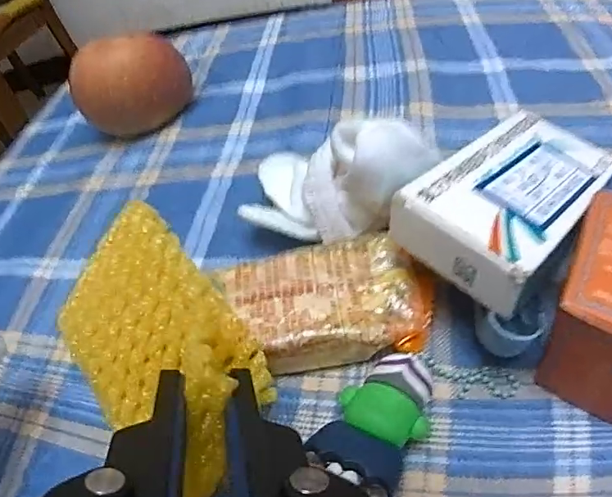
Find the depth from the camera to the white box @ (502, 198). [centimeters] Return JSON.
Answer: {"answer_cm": 14.8}
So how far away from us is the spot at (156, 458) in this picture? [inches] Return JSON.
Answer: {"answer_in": 3.2}
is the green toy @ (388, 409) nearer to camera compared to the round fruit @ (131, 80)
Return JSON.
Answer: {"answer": true}
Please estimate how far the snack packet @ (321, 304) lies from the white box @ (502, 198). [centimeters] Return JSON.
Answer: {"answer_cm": 6.8}
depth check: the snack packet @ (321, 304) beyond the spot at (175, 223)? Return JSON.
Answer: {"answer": false}
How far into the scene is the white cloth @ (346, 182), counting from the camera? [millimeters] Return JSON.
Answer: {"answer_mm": 175}
